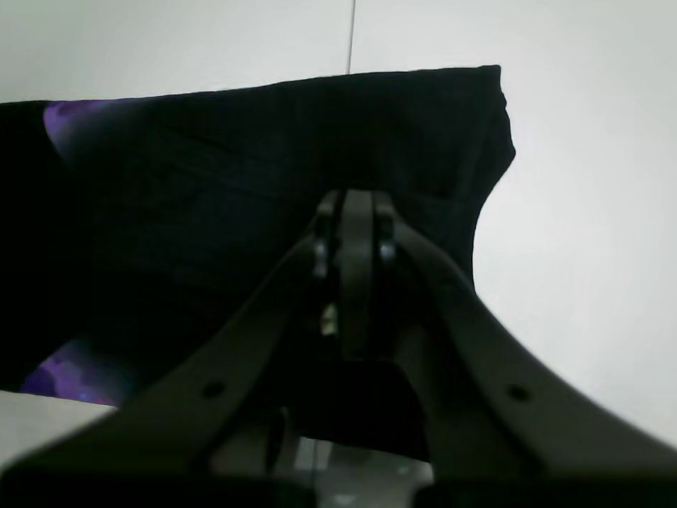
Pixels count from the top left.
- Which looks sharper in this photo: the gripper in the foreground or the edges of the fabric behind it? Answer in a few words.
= The edges of the fabric
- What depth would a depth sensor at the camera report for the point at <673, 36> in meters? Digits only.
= 0.179
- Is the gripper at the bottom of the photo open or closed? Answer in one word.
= Closed
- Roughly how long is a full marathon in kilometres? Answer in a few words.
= About 42 kilometres
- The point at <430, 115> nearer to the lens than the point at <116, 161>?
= Yes.
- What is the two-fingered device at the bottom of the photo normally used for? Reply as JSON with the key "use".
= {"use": "grasping and holding objects"}
